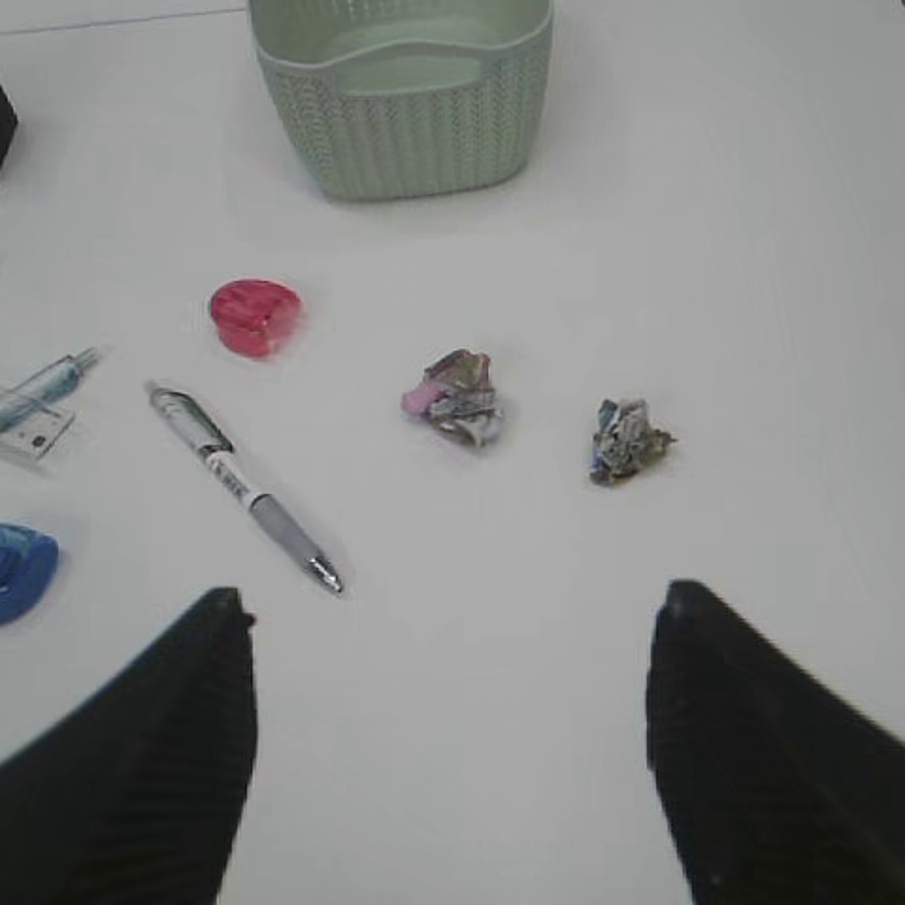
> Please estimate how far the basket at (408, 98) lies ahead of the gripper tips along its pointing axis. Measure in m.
0.366 meters
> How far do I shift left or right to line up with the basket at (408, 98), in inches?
left by 0.5 inches
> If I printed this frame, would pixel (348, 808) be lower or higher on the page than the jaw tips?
lower
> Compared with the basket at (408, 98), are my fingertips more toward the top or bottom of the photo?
bottom
